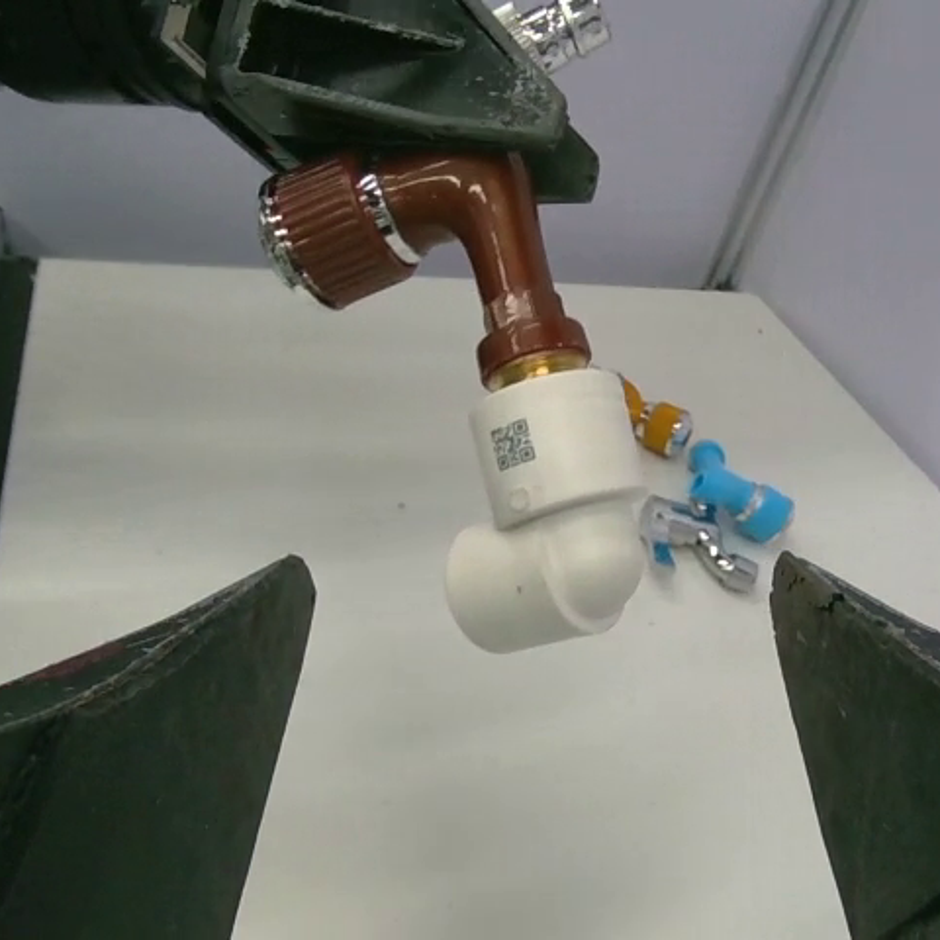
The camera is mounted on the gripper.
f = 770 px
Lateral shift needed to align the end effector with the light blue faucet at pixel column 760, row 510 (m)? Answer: 0.144 m right or so.
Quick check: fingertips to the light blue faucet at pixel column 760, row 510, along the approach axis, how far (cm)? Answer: Estimated 24.8 cm.
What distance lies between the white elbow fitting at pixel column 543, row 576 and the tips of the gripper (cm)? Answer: The white elbow fitting at pixel column 543, row 576 is 1.9 cm away.
